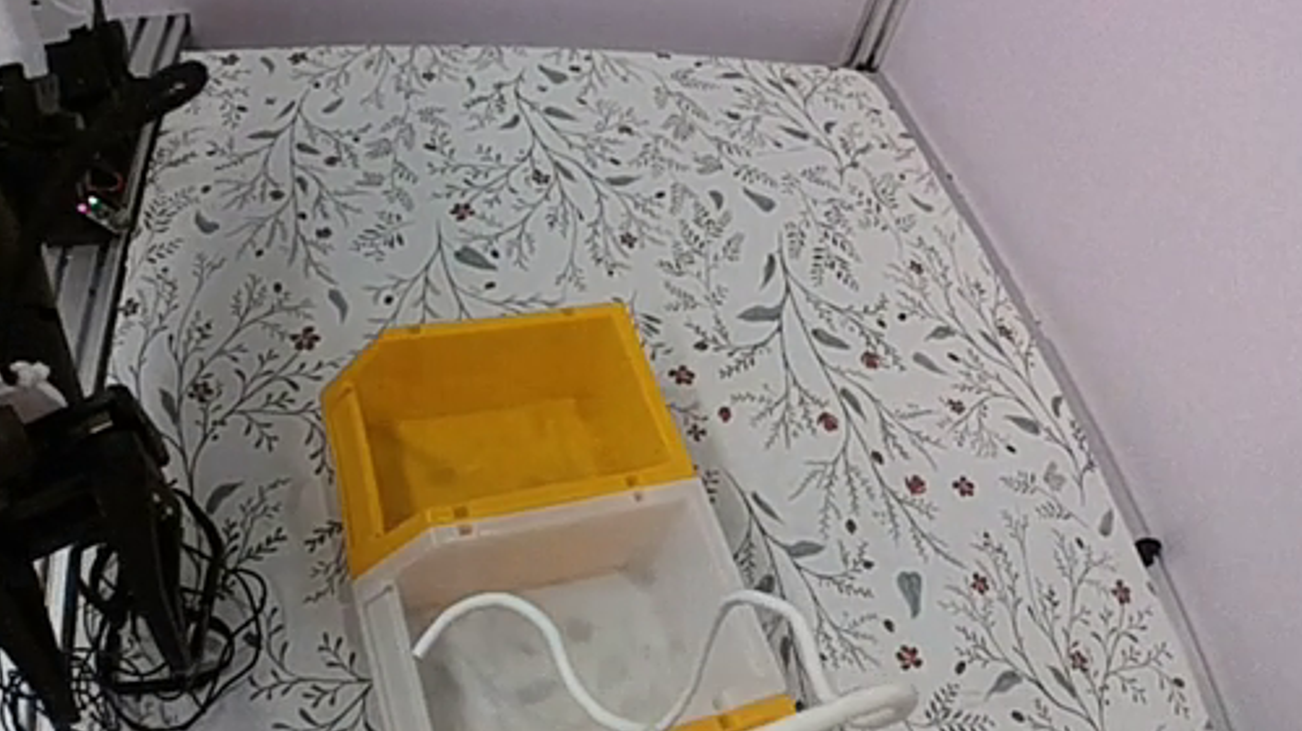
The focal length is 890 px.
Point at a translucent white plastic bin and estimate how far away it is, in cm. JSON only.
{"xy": [630, 570], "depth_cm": 49.3}
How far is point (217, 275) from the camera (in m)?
0.578
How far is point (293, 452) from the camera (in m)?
0.505
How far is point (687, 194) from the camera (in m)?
0.713
